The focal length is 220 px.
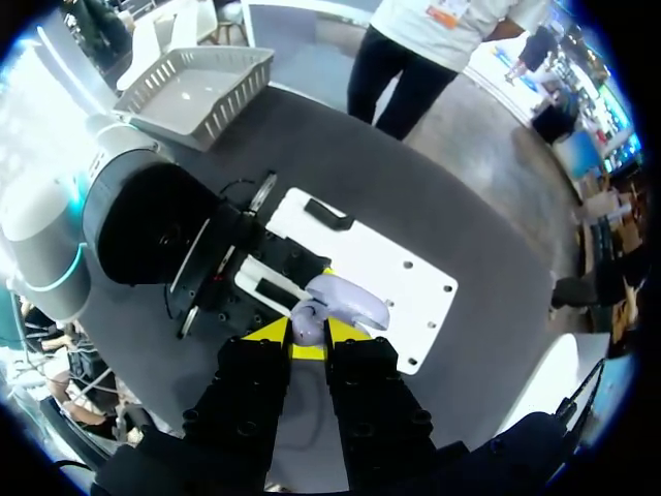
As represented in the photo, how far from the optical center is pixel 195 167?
1.012ft

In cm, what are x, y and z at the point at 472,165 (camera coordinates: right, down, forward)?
(104.1, -50.8, 113.9)

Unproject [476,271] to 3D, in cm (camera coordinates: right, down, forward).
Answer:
(26.4, 5.0, 29.2)

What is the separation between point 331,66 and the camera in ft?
4.098

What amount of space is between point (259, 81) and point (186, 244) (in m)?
0.366

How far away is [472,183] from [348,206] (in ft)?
4.224

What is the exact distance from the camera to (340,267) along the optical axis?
284mm

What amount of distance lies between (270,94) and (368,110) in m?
0.694

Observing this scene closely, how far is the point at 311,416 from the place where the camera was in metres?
0.243

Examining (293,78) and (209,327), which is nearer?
(209,327)

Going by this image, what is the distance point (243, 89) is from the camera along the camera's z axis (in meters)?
0.294

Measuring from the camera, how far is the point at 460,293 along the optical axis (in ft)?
0.933

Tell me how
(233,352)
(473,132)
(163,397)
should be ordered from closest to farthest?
(233,352)
(163,397)
(473,132)

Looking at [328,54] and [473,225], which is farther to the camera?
[328,54]

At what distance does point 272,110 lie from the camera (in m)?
0.336

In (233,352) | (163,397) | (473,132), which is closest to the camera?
(233,352)

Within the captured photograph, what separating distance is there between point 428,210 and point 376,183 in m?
0.093

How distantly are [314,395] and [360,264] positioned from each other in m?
0.198

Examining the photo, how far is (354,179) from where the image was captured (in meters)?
0.314

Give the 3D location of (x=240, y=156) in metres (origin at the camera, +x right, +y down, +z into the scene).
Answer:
(-0.123, -0.135, 0.314)

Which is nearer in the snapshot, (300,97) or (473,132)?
(300,97)

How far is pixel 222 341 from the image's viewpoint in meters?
0.260

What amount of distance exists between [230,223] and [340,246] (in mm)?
186
